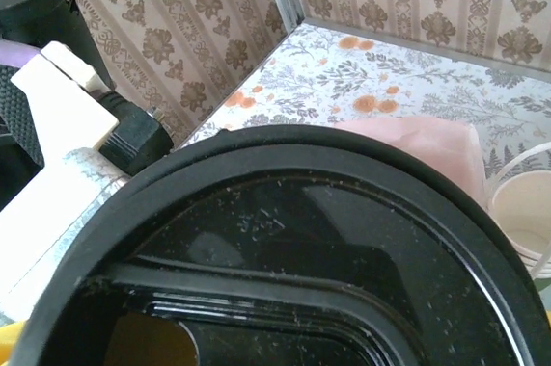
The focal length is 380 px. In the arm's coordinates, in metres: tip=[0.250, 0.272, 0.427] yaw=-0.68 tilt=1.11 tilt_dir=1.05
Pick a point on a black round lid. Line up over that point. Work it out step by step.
Black round lid: at (327, 271)
Where the gripper would land: below the image
Error right in the image ≈ 0.016 m
Error up in the image ≈ 0.000 m
Image right, in the arm's axes = (cos(yaw), sin(yaw)) = (cos(-0.68), sin(-0.68)) = (0.778, -0.629)
Image up, in the arm's axes = (-sin(yaw), cos(yaw)) = (0.629, 0.778)
Move = error right × image right + error up × image up = 0.016 × (0.778, -0.629) + 0.000 × (0.629, 0.778) = (0.012, -0.010) m
New position = tip + move = (0.250, 0.272) + (0.012, -0.010) = (0.262, 0.262) m
Length of the move = √(0.012² + (-0.010)²) = 0.016 m
Already lined up (within 0.02 m)? 0.016 < 0.02, so yes
